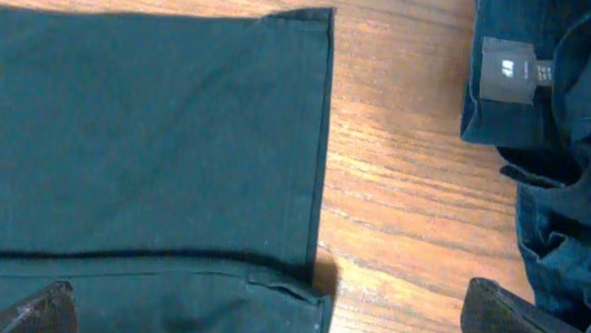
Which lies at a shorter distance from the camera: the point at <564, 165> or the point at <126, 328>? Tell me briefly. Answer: The closer one is the point at <564, 165>.
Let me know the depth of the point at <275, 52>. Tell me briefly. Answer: It's 30.9 cm away.
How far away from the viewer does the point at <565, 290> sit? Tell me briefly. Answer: Maybe 25.3 cm.
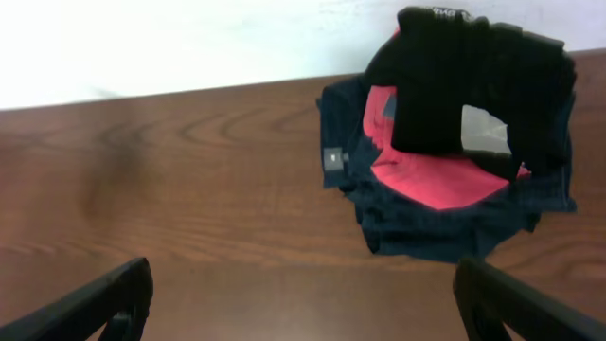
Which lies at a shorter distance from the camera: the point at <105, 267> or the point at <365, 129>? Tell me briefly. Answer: The closer one is the point at <365, 129>.
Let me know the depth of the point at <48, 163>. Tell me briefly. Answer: It's 67.9 cm away.
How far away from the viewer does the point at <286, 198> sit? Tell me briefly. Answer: Maybe 50.9 cm.
